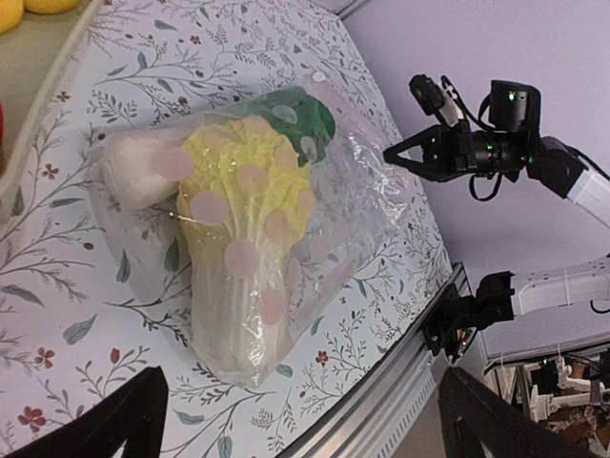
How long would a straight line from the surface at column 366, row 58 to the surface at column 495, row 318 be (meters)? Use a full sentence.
distance from the surface at column 366, row 58 to the surface at column 495, row 318 is roughly 0.690 m

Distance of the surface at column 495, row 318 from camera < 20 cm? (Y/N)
N

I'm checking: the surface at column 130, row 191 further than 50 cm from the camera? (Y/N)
N

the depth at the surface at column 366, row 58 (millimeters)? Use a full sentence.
Measured from the camera, the surface at column 366, row 58 is 776 mm away.

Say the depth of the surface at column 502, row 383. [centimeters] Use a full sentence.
The distance from the camera to the surface at column 502, row 383 is 79.0 cm.

